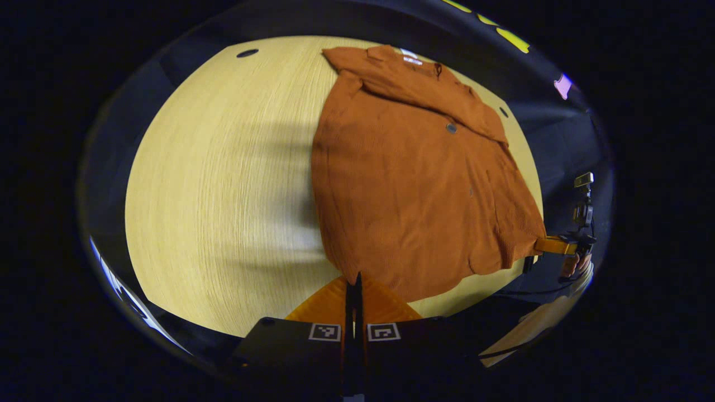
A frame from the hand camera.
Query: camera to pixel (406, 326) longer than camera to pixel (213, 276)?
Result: No
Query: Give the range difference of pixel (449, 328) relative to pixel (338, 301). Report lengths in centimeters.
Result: -4.3cm
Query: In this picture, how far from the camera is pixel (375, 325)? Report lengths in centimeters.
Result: 7.3cm
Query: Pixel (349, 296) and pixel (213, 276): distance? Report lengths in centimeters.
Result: 20.5cm
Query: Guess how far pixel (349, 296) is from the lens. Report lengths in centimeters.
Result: 11.2cm
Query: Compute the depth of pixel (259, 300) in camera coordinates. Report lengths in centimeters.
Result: 18.2cm
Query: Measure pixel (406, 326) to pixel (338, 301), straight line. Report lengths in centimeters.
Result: 5.2cm
